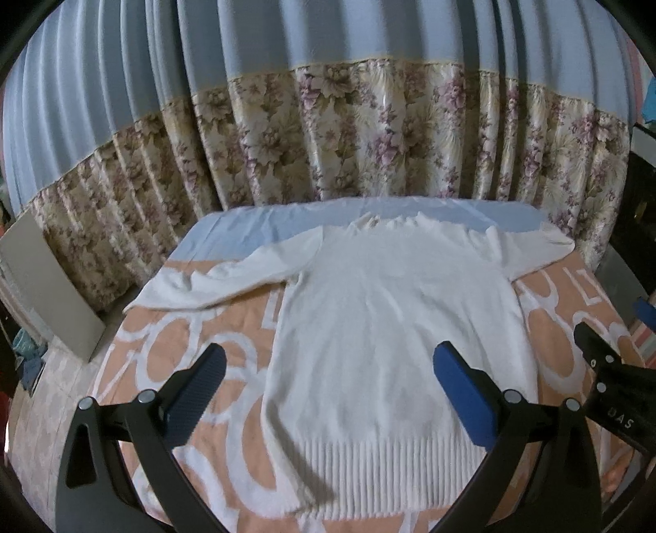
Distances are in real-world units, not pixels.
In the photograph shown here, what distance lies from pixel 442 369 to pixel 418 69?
2.765 feet

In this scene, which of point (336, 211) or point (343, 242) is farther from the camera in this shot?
point (336, 211)

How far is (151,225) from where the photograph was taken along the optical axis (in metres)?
0.919

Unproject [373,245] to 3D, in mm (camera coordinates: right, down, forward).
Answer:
(87, -46, 482)

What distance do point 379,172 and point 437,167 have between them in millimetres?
200

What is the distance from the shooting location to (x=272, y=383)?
28.0cm

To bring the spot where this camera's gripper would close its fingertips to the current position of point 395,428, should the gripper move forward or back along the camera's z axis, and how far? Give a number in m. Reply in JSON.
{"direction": "forward", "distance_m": 0.094}

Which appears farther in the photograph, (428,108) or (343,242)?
(428,108)

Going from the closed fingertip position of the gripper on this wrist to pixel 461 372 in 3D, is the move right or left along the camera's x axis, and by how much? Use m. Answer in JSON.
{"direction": "right", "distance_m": 0.050}

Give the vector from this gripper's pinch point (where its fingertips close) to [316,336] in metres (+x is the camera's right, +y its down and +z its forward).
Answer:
(-0.016, 0.057, 0.206)

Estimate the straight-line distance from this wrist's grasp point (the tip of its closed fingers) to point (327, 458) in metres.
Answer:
0.180

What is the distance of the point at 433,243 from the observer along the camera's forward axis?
463 millimetres

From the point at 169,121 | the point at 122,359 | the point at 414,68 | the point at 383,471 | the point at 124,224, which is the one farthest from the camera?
the point at 124,224

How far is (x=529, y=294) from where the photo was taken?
0.336 m

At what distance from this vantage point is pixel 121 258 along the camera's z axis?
1138 mm

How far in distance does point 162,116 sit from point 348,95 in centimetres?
70.2

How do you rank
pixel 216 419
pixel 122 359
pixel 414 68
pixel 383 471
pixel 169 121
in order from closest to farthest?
pixel 383 471, pixel 216 419, pixel 122 359, pixel 414 68, pixel 169 121

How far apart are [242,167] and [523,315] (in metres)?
0.943

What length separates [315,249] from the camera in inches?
19.35

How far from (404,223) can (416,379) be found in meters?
0.353

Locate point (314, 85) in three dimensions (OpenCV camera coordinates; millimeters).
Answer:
(-40, -540, 595)

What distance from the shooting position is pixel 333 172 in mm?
809

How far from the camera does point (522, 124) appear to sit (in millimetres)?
549

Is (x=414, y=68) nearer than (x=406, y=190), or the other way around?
(x=414, y=68)

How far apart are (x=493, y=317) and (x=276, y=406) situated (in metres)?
0.323

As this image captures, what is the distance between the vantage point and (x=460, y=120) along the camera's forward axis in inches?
22.77

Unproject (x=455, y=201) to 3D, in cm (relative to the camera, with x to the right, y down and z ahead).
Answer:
(33.7, -17.9, 59.2)
